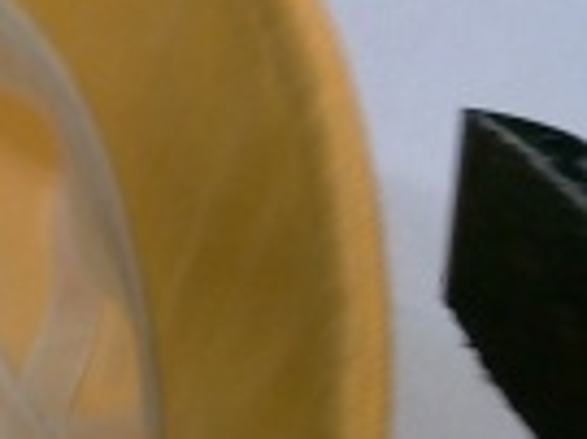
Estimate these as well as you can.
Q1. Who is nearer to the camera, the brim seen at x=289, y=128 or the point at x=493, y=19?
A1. brim seen at x=289, y=128

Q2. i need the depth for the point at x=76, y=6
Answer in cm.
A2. 10.6

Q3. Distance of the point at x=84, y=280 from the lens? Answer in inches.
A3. 8.3

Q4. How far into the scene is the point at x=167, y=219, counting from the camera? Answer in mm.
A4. 88

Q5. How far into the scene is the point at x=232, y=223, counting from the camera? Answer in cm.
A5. 7.7

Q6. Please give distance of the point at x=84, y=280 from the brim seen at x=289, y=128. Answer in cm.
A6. 15.0

